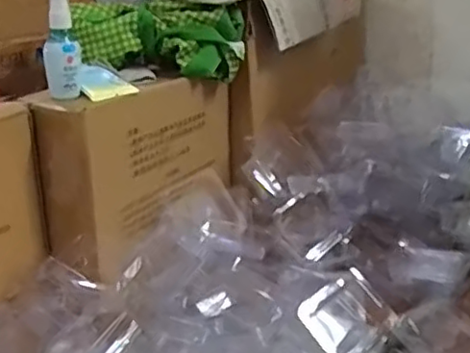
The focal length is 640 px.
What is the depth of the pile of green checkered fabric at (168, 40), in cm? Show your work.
Opposite edges: (72, 28), (244, 45)
Actual size ≈ 21.7 cm
Apparent size = √((244 - 72)² + (45 - 28)²) = 173 px
Depth = focal length · actual size / apparent size = 640 · 21.7 / 173 = 80.3 cm
